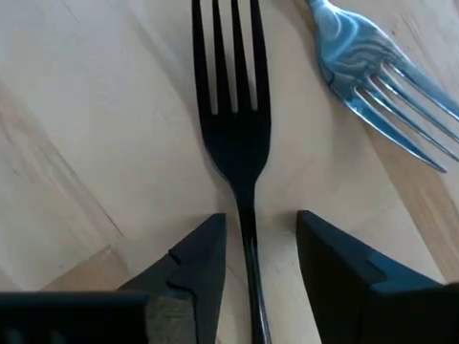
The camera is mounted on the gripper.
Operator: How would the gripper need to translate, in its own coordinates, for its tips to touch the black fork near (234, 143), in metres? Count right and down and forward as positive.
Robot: -0.010, -0.028, +0.007
